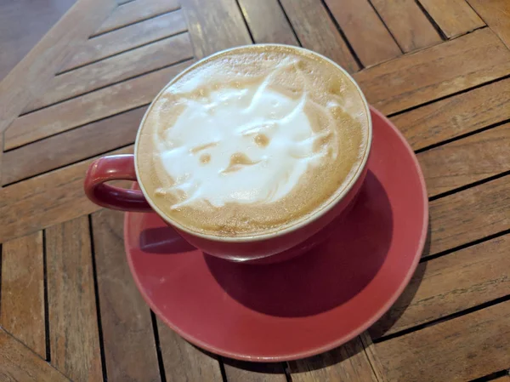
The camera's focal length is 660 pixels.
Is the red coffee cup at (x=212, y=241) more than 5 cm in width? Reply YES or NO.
YES.

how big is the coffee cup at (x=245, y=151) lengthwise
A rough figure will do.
14 cm.

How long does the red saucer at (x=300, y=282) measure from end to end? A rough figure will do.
14 cm.

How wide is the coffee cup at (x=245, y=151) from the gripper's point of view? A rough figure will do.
10 cm.

